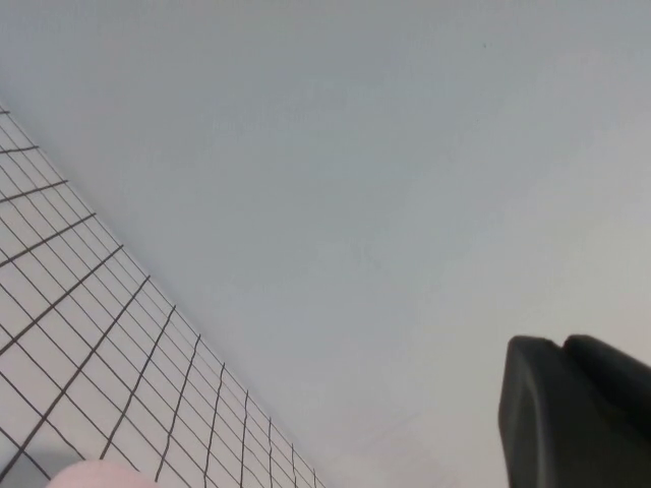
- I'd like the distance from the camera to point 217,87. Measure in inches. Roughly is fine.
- 27 in
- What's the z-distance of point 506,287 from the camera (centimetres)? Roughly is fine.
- 75 cm
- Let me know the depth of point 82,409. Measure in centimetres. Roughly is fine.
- 44 cm
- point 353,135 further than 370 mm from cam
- Yes
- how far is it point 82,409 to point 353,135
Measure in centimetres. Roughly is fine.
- 40 cm
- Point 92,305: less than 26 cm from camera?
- No
